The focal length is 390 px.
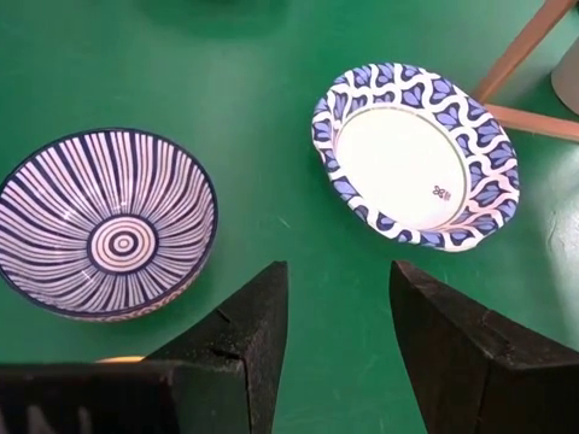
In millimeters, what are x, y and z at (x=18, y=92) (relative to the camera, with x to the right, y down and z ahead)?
(-212, -98, 319)

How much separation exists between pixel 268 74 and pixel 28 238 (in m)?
0.243

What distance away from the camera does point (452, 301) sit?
7.9 centimetres

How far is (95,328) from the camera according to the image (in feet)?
0.828

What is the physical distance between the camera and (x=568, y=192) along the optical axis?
1.255 ft

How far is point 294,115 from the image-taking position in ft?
1.177

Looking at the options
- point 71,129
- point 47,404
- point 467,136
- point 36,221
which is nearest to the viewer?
point 47,404

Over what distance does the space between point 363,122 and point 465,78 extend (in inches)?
6.31

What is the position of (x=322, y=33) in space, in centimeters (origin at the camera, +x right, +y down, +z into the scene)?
(3.6, -19.6, 41.8)

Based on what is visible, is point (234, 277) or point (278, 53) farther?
point (278, 53)

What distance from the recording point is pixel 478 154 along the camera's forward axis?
0.349 m

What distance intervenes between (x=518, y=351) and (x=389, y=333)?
237mm

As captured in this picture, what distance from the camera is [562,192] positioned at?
1.249ft

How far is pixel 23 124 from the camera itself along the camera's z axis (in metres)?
0.307

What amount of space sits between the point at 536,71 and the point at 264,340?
535 mm

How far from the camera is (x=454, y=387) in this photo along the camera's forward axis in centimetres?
7.1

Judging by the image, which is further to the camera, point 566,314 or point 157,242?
point 566,314

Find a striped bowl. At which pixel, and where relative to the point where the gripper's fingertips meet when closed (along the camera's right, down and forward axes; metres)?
(103, 229), offset (-0.142, -0.010, 0.163)
